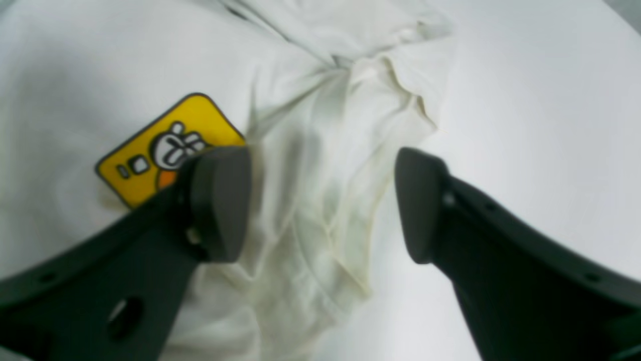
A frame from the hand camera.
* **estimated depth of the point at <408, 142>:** 0.224 m
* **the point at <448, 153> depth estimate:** 0.238 m
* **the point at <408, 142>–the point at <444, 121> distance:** 0.049 m
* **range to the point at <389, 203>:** 0.214 m
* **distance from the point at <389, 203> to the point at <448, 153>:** 0.075 m
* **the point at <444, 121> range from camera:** 0.244 m
